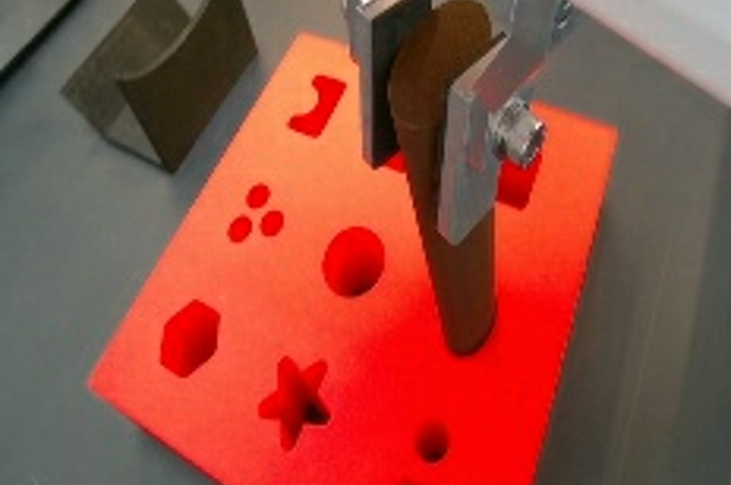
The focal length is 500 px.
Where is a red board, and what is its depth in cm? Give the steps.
Location: (288, 341)
Opposite edges: (153, 275), (554, 396)
Size in pixels = √((554 - 153)² + (396 - 275)²) = 419 px
Actual size ≈ 22.8 cm
Depth = focal length · actual size / size in pixels = 500 · 22.8 / 419 = 27.2 cm
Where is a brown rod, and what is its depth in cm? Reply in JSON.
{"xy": [455, 33], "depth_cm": 13.2}
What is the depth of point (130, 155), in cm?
41.0
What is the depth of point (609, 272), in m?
0.31
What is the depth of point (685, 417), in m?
0.27
